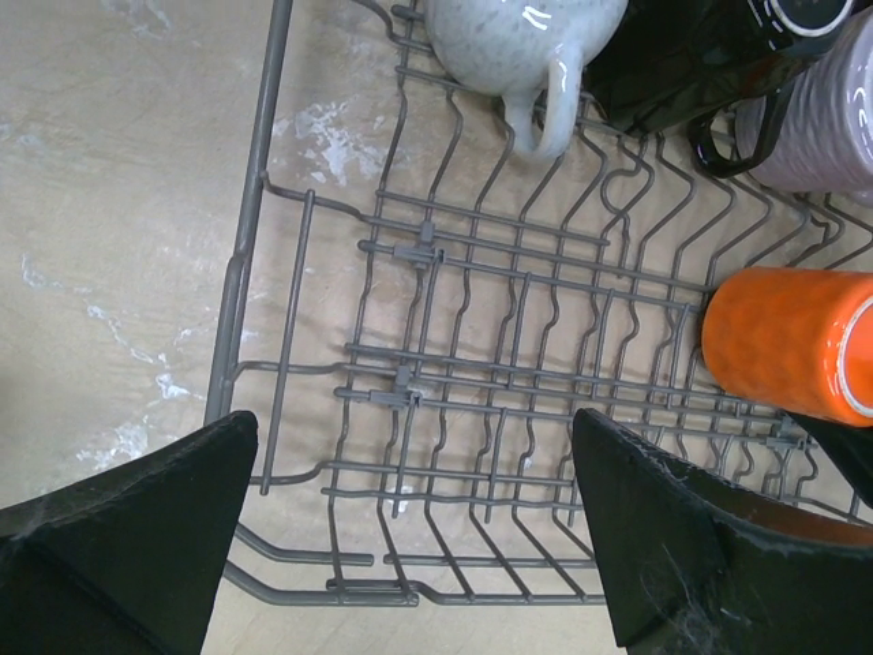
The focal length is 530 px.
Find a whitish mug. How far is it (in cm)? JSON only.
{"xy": [525, 41], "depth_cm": 23.0}
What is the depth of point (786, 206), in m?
0.38
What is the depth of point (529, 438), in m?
0.34
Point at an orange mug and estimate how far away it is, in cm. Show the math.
Location: (791, 343)
Endpoints: (785, 409), (791, 267)
Span in the image = sqrt((791 - 785)^2 + (409 - 267)^2) = 142 px
Physical span ≈ 8.4 cm
Depth = focal length * physical span / span in the image = 530 * 8.4 / 142 = 31.4 cm
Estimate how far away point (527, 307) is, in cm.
33.4
